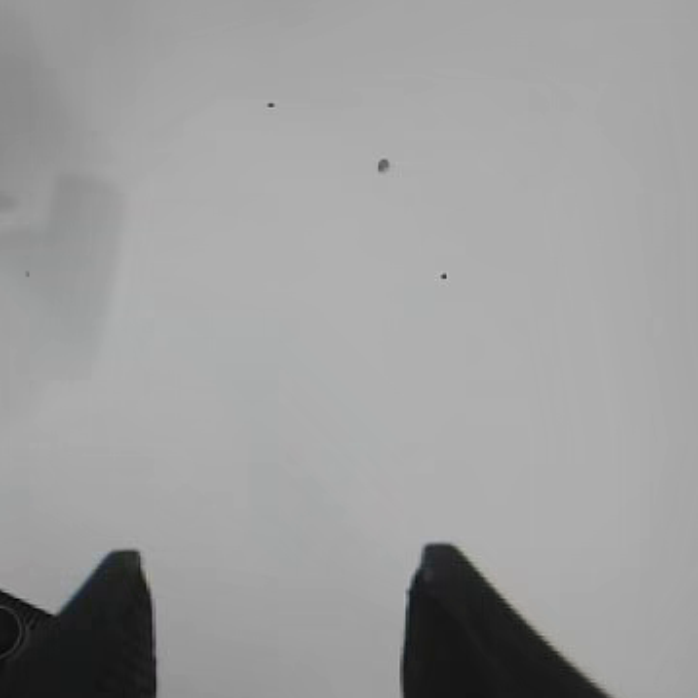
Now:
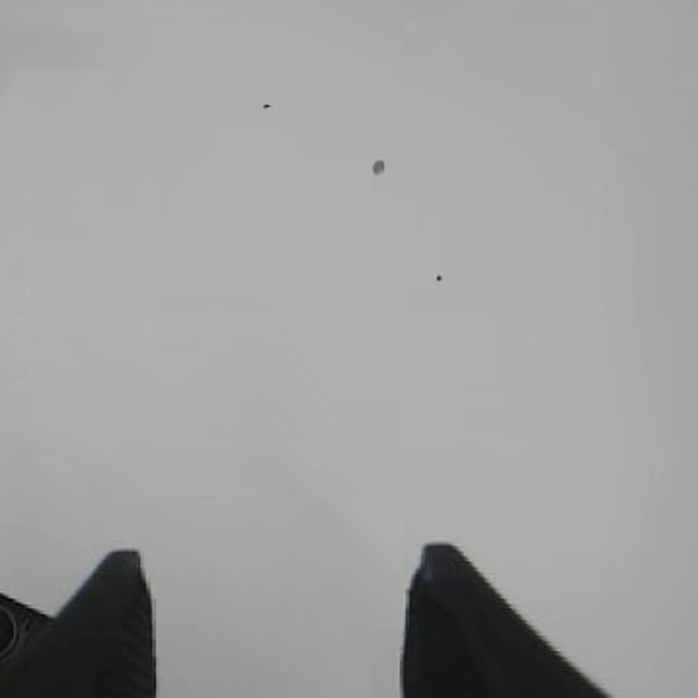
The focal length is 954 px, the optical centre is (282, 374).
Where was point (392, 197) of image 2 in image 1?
[394, 198]
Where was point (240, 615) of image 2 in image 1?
[243, 615]
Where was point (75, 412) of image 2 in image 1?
[78, 413]
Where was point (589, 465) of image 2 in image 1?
[592, 465]
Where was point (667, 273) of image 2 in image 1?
[670, 273]
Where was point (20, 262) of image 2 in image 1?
[23, 263]
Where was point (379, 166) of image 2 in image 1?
[383, 163]
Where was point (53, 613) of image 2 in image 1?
[56, 611]
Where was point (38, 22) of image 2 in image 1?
[40, 24]
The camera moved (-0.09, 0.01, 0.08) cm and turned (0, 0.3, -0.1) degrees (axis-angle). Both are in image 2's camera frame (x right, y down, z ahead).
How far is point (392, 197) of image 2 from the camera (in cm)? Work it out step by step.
In image 1: (394, 198)
Lens distortion: small
Without the rotation = (394, 198) rotated by (0, -0.3, 0.1) degrees = (389, 198)
Parallax in x = 389 - 392 = -3 px, too small to triangulate
Depth by eye ~ 42.9 cm
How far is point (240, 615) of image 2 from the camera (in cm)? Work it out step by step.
In image 1: (243, 615)
Lens distortion: small
Without the rotation = (243, 615) rotated by (0, -0.3, 0.1) degrees = (238, 615)
Parallax in x = 238 - 240 = -2 px, too small to triangulate
Depth by eye ~ 38.3 cm
